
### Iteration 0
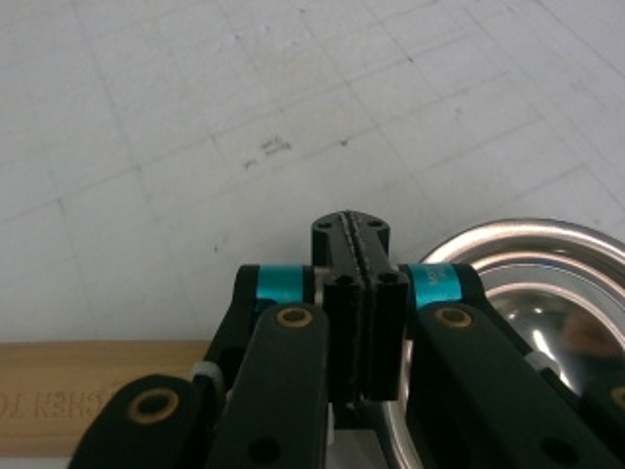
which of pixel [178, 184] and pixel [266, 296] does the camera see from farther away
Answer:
pixel [178, 184]
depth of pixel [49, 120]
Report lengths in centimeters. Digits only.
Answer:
13.4

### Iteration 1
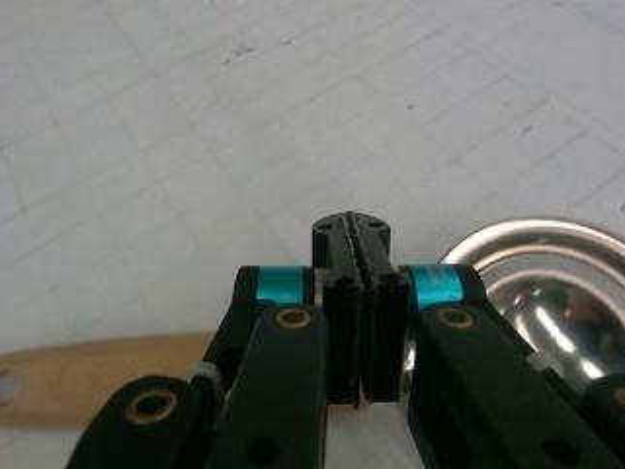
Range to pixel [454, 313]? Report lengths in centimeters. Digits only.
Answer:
7.0
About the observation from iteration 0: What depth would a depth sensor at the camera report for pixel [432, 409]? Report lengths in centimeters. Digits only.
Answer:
6.6
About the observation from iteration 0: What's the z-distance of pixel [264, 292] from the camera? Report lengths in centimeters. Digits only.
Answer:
8.3
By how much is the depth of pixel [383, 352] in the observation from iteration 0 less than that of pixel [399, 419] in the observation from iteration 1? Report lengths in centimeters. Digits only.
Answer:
3.5
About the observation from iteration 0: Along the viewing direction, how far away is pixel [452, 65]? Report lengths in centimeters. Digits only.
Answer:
14.1
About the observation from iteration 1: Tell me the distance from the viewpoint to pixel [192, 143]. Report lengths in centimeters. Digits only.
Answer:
17.0
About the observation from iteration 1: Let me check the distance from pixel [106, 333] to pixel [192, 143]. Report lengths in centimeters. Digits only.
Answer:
8.0
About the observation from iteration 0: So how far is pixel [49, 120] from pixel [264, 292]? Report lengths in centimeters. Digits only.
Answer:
10.3
